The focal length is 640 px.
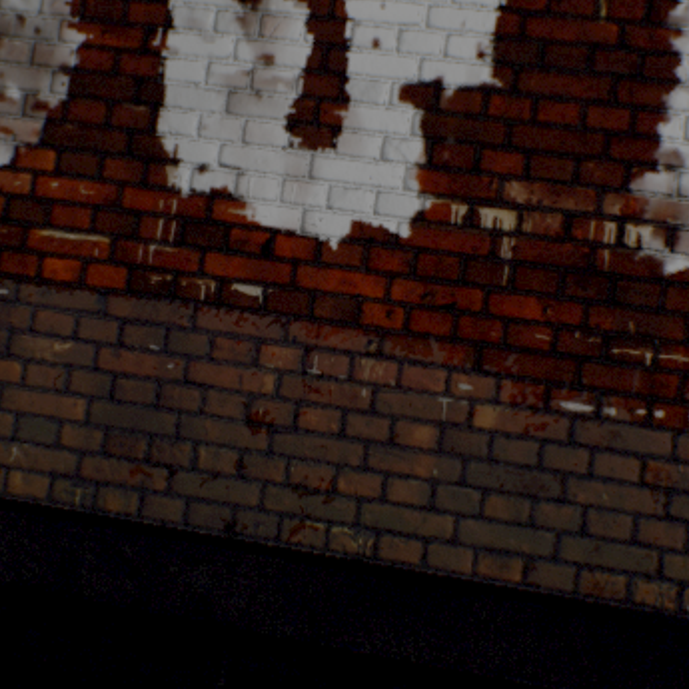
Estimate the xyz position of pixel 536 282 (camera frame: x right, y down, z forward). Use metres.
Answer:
(0.61, -0.21, 2.09)

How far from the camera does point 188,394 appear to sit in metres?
2.13

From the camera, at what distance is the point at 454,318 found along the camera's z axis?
6.90ft

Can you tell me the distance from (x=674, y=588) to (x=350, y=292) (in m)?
1.36

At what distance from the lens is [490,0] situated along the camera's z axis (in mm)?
2060

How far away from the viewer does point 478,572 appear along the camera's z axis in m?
2.13

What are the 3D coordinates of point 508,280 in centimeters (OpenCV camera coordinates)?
(53, -21, 209)

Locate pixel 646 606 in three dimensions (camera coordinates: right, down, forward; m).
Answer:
(0.93, 0.80, 2.13)

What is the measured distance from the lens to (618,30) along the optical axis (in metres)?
2.06

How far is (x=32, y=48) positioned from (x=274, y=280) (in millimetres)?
1182

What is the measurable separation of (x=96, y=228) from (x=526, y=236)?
1435 mm

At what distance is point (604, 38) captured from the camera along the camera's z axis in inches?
81.0

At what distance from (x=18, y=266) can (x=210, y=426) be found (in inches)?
34.0

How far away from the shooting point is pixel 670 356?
2.09 meters

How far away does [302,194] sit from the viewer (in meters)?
2.10

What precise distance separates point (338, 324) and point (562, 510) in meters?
0.92

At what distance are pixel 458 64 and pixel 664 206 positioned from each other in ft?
2.64

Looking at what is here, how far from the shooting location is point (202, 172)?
6.89 ft
